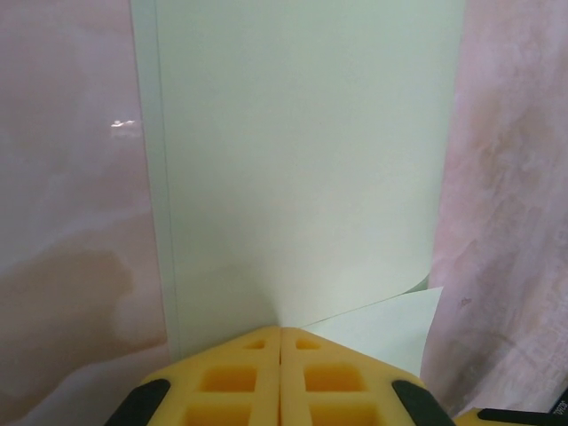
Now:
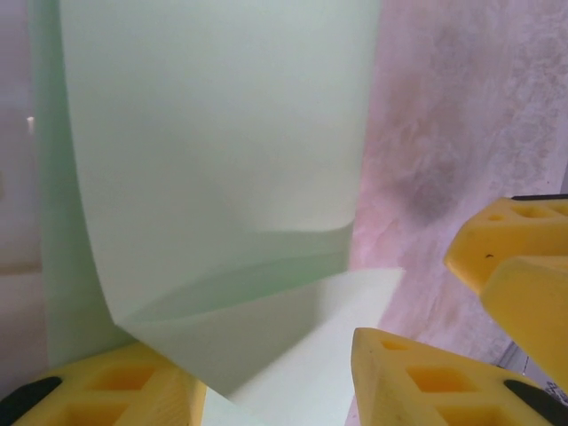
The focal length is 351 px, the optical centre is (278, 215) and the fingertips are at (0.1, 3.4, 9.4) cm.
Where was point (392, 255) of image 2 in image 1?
[471, 274]
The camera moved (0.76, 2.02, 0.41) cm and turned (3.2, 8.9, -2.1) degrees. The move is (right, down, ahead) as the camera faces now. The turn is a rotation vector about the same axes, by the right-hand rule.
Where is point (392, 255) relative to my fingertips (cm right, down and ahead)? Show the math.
Same point in image 1: (471, 274)
Lens distortion: small
Without the rotation = (471, 274) rotated by (-3.2, -8.9, 2.1) degrees = (404, 295)
Disparity in y = 295 − 255 = 40 px
Pixels from centre = 295 − 215 = 80 px
Depth = (focal length × move down − pixels from centre × move ahead) ÷ disparity = (351 × 2.02 − 80 × 0.41) ÷ 40 = (709.02 − 32.8) ÷ 40 = 676.22 ÷ 40 = 16.9 cm
Right of the camera = (x − centre x) × depth ÷ focal length = (392 − 278) × 16.9 ÷ 351 = 5.5 cm
Down from the camera = (y − centre y) × depth ÷ focal length = (255 − 215) × 16.9 ÷ 351 = 1.9 cm
From the fingertips = (right, down, depth) − fingertips = (5.5, 1.9, 16.9) − (0.1, 3.4, 9.4) = (5.4, -1.5, 7.5) cm
Is that point where the fingertips would close? no
